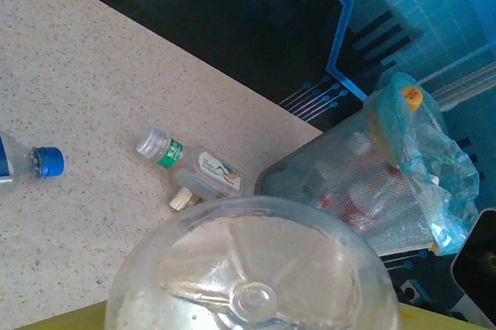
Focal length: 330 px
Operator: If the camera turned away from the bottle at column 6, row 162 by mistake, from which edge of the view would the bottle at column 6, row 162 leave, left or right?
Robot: Left.
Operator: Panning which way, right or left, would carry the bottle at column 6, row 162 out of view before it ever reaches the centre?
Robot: Right.
